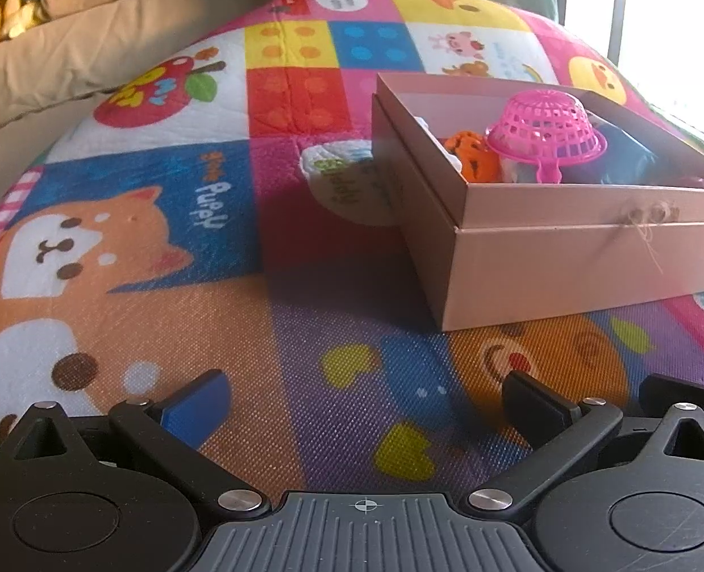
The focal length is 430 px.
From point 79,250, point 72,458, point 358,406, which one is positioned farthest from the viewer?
point 79,250

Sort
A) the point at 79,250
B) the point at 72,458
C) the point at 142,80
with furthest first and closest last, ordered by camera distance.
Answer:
the point at 142,80 > the point at 79,250 > the point at 72,458

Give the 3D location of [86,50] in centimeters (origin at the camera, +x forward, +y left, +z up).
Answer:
(90.2, 76.7, 66.1)

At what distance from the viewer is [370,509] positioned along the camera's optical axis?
60 millimetres

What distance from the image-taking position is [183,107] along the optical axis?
35.4 centimetres

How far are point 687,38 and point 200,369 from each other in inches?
109.63

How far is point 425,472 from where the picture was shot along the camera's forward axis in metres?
0.130

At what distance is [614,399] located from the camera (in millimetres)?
147

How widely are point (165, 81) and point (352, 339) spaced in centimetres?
35.4

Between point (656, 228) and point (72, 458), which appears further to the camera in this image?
point (656, 228)

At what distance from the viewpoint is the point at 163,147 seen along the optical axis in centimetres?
33.6

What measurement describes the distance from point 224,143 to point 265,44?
152mm

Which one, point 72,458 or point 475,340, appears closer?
point 72,458

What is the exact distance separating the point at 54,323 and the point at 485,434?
0.663ft

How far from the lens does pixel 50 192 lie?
0.926 ft

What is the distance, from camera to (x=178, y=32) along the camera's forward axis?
0.940 meters

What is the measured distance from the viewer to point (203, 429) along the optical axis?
117 millimetres

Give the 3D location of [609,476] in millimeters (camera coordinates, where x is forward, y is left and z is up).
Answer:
(60, -45, -35)

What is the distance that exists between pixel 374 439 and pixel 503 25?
0.582 metres

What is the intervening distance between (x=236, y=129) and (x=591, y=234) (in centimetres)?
31.2

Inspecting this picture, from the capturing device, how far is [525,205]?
0.473 feet

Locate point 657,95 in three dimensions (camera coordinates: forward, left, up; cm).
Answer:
(193.0, -188.2, 116.6)

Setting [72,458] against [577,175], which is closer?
[72,458]
